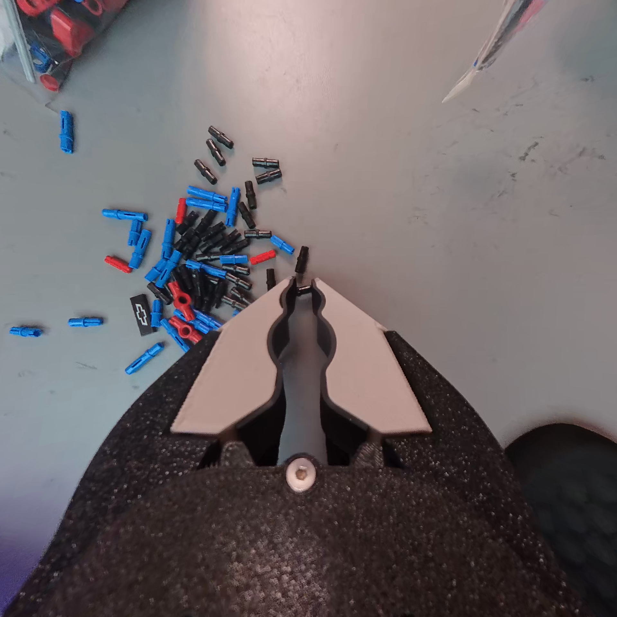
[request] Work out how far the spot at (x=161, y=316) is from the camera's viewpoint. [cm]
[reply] 16 cm
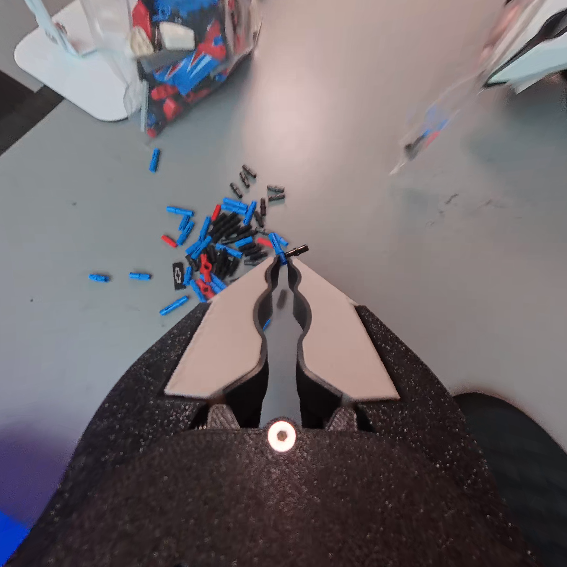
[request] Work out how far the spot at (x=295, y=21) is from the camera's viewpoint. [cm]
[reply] 28 cm
